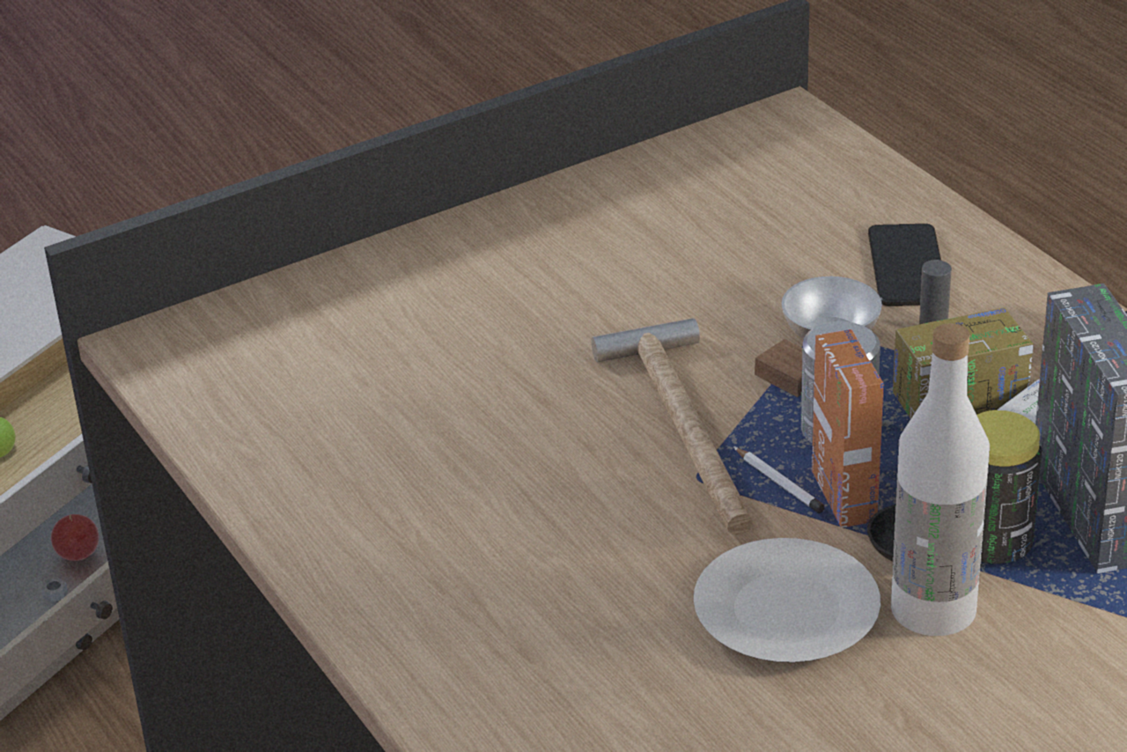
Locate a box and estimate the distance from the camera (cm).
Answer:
(846,427), 216.7 cm

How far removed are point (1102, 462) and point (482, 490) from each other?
59.2 cm

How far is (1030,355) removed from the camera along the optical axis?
2.338 m

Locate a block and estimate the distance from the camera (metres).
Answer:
[782, 366], 2.410 metres

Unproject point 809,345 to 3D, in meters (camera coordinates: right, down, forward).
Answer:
(0.237, -0.029, 2.289)

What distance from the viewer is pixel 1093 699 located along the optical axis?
2039 millimetres

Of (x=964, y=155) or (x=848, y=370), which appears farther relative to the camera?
(x=964, y=155)

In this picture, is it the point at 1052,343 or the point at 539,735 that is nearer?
the point at 539,735

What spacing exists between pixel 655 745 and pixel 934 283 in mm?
661

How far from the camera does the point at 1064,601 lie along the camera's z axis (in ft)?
7.026

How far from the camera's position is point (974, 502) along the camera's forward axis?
2033 mm

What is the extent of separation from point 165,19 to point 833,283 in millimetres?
3009

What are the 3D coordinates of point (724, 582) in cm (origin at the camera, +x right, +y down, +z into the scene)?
(14.6, 18.8, 216.7)

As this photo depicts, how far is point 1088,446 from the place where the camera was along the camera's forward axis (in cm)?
214.0

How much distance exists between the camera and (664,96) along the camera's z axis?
9.233ft

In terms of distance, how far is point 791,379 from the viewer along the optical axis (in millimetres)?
2399

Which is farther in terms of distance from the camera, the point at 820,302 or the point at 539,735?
the point at 820,302

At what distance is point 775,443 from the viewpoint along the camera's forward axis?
2347 mm

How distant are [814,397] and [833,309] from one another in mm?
281
